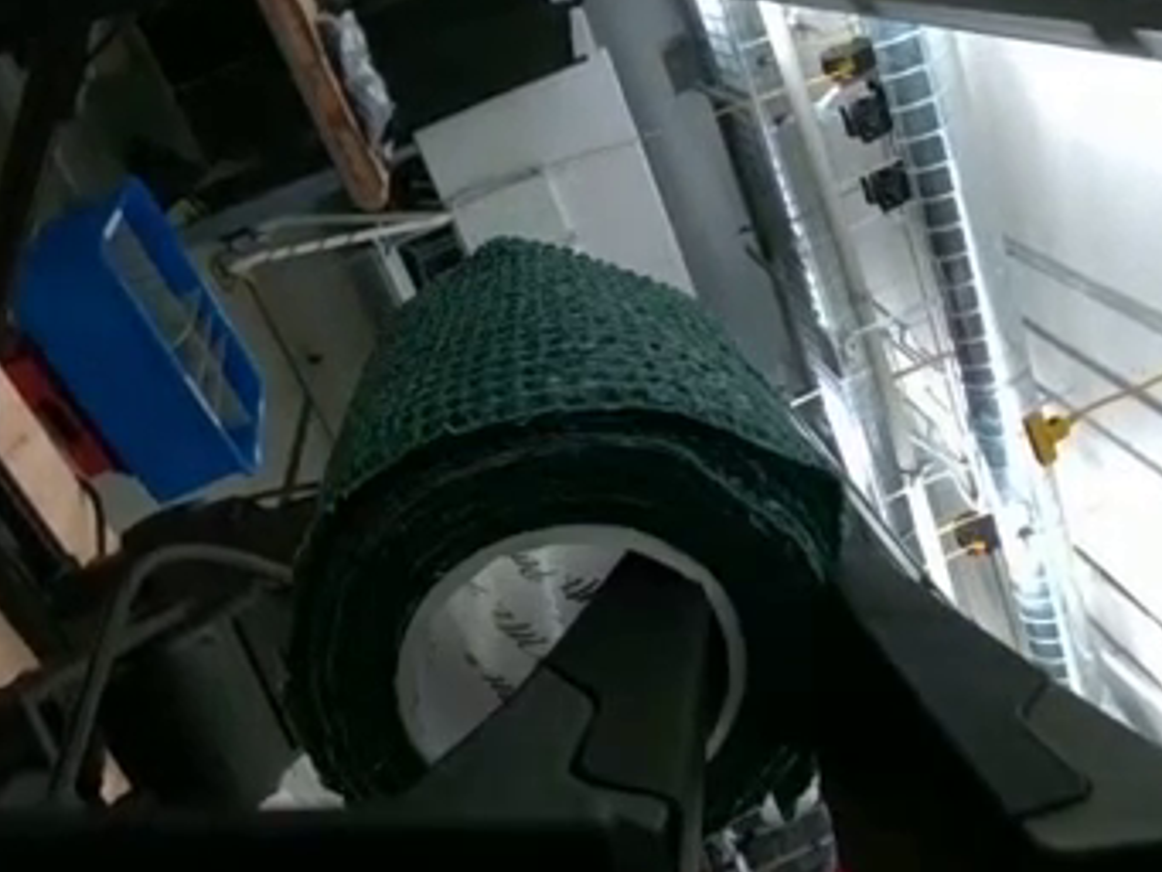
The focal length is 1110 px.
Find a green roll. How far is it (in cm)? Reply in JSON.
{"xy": [567, 441], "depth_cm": 9.1}
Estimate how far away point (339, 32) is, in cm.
246.3
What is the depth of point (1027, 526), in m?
4.99
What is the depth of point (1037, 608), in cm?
511.7
